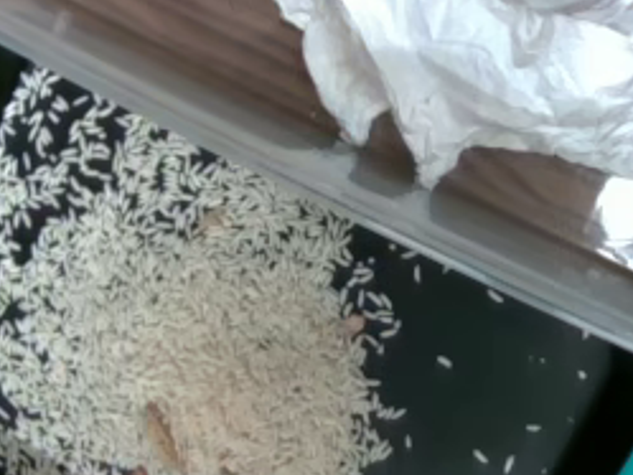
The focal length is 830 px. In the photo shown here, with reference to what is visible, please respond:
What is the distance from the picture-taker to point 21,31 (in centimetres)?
23.7

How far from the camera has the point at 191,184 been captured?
319 millimetres

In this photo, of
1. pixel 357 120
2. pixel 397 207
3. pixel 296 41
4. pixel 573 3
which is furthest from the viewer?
pixel 296 41

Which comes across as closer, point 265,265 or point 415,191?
point 415,191

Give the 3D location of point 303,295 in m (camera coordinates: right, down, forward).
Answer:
(-0.004, 0.022, 0.312)

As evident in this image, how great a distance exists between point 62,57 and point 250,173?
3.73 inches

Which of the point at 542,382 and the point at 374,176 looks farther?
the point at 542,382

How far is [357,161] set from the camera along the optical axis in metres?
0.276

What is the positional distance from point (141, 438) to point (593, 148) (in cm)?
20.5

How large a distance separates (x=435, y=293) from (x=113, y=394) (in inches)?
5.30

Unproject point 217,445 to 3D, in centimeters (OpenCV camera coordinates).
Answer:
(-3.8, 8.2, 32.3)

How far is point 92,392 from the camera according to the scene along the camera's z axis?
0.334 metres

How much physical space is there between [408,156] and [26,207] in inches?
5.98

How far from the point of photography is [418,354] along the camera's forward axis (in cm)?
30.4

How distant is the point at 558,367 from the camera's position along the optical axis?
0.964 feet

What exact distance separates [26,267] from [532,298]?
212 millimetres

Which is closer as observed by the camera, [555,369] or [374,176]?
[374,176]

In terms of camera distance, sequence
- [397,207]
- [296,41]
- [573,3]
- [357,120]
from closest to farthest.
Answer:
1. [397,207]
2. [573,3]
3. [357,120]
4. [296,41]

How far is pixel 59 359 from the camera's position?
337mm

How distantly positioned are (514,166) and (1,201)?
19.9 cm

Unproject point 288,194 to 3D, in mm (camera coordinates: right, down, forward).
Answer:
(-10, -15, 311)

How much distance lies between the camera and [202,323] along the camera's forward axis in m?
0.321

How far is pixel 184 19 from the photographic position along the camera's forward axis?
0.320 m
